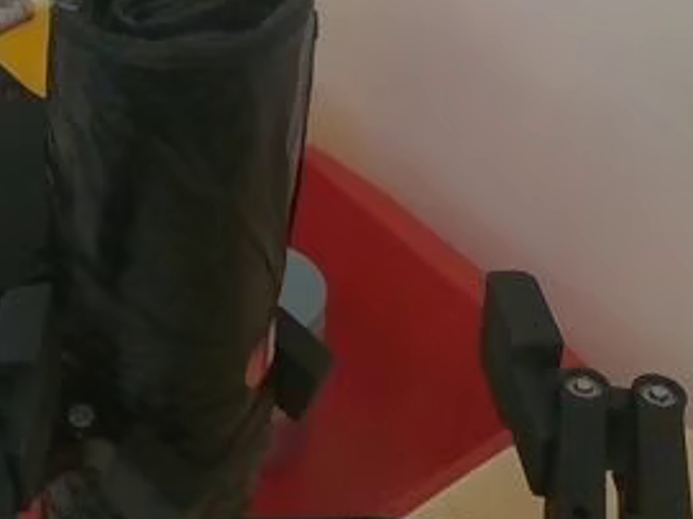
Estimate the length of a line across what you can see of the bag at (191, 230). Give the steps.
Actual span ≈ 3.9 cm
Opposite edges: (58, 228), (290, 233)
Span in pixels = √((290 - 58)² + (233 - 228)²) = 232 px
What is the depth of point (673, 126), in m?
0.342
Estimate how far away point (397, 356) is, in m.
0.427
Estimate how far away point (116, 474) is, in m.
0.186
